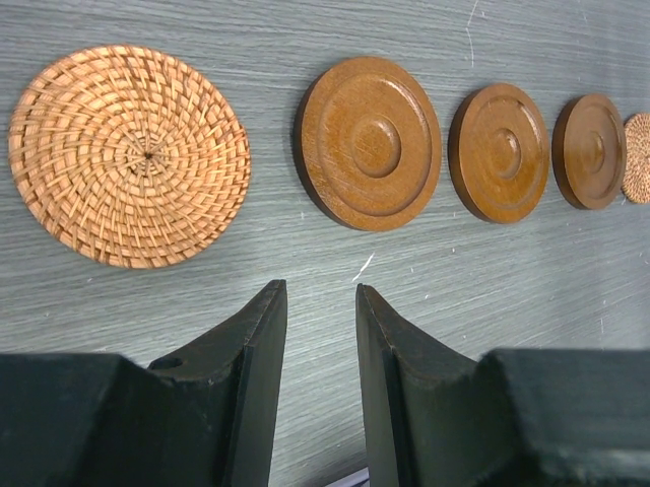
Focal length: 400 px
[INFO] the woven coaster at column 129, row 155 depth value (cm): 18.9
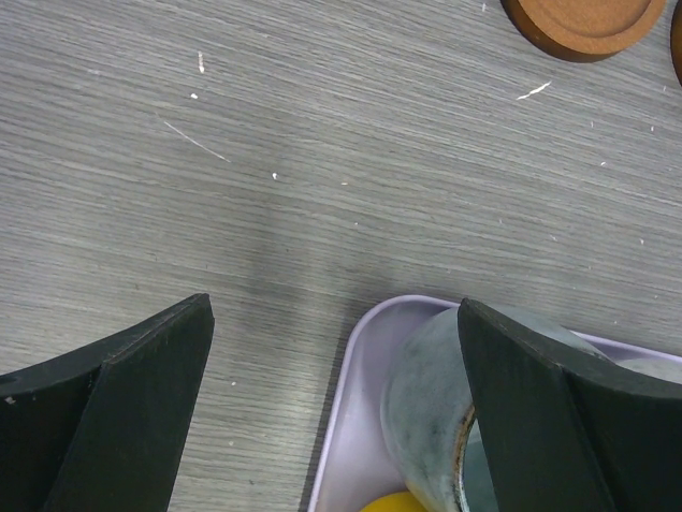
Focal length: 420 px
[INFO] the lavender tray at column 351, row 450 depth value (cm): 21.8
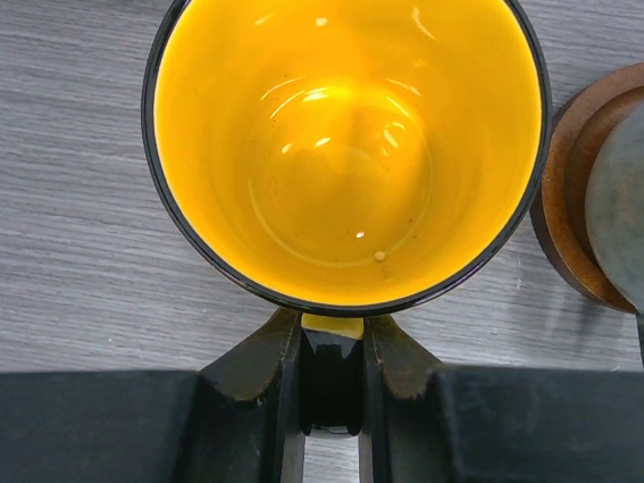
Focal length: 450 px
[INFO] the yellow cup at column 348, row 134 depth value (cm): 15.1
